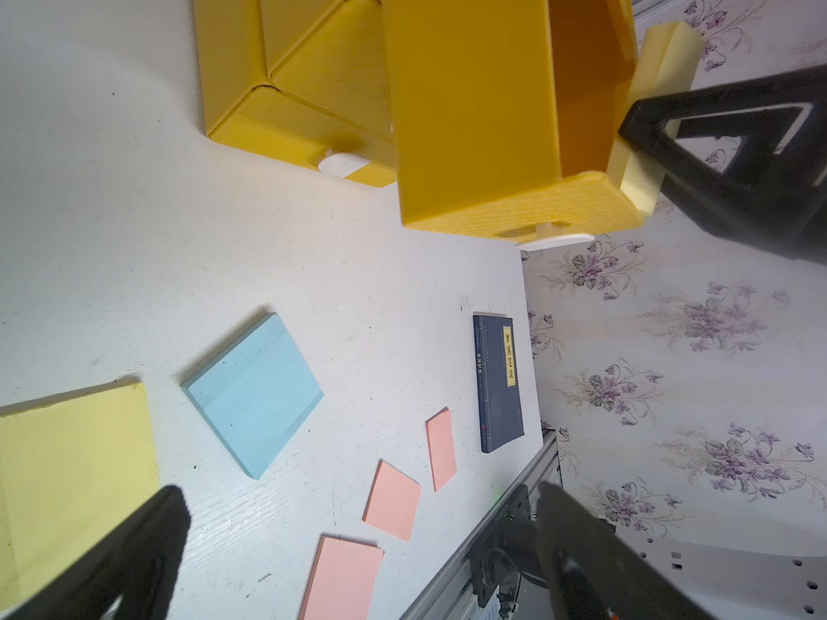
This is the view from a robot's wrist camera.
Q: Before approaching the bent pink sticky note at column 346, row 564, how far must I move horizontally and vertically to be lined up?
A: left: 0.8 in and down: 9.0 in
Q: Distance the end effector must still advance to draw even with the bent pink sticky note at column 346, row 564?
A: about 4.3 in
